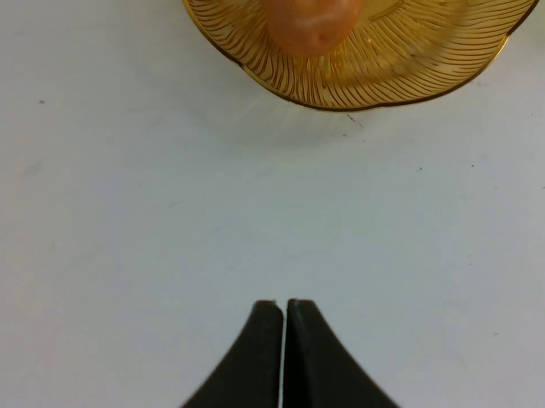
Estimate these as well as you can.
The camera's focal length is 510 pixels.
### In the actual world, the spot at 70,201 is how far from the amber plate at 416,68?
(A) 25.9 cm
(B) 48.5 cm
(A) 25.9 cm

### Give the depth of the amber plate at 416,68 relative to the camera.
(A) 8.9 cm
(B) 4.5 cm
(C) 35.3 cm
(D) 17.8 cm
(C) 35.3 cm

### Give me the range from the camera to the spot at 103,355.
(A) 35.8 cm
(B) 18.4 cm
(A) 35.8 cm

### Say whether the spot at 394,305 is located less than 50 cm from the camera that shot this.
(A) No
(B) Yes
(B) Yes

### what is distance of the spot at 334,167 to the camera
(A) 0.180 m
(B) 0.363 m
(B) 0.363 m

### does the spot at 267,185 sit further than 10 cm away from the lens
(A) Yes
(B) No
(A) Yes

